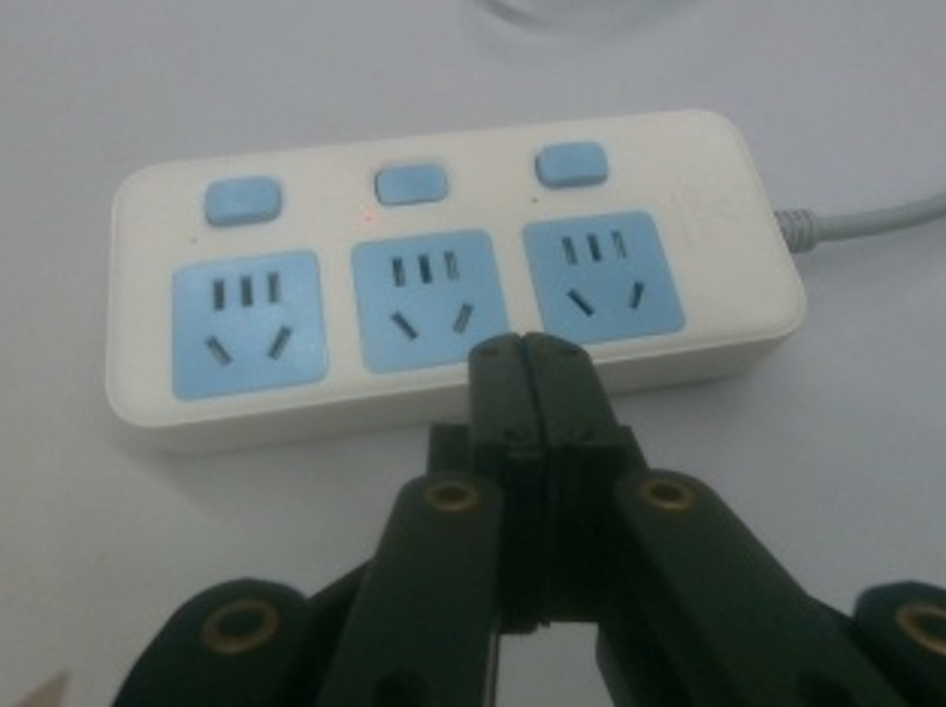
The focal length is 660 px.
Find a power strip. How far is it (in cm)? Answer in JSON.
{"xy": [321, 267], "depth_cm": 15.7}
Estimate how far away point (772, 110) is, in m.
0.222
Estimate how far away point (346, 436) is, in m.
0.171
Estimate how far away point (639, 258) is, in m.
0.162
